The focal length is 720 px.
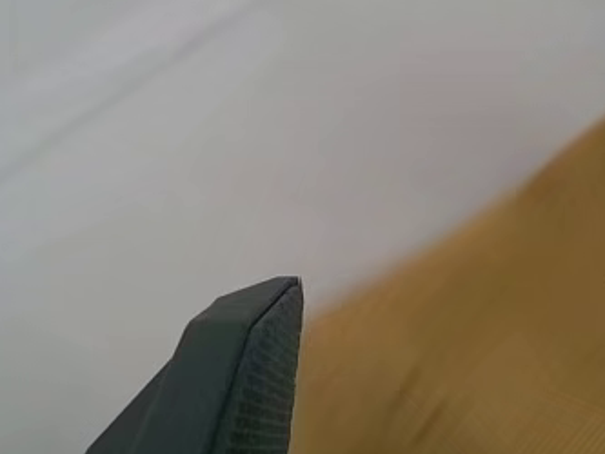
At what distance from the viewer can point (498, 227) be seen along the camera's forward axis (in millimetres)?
154

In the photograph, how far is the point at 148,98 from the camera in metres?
0.207

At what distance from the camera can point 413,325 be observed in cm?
13.5

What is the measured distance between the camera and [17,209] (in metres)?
0.182

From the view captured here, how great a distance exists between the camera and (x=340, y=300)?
0.151m

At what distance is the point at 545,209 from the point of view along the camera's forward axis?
15.7 centimetres

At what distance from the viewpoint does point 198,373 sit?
73 mm

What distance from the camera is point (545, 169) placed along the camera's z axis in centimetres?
16.8

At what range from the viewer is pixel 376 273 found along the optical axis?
0.154 m
